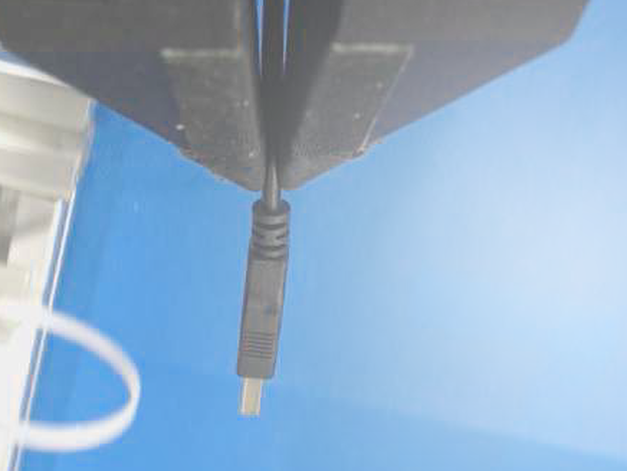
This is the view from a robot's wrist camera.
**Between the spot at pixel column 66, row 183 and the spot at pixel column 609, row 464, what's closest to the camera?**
The spot at pixel column 66, row 183

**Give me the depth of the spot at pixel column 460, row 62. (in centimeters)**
8.7 centimeters

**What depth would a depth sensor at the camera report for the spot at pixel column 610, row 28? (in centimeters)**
23.5 centimeters

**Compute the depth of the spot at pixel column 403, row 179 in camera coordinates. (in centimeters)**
25.0 centimeters

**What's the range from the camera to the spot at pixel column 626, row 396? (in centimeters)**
28.3 centimeters

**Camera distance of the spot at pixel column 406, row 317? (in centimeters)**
26.8 centimeters

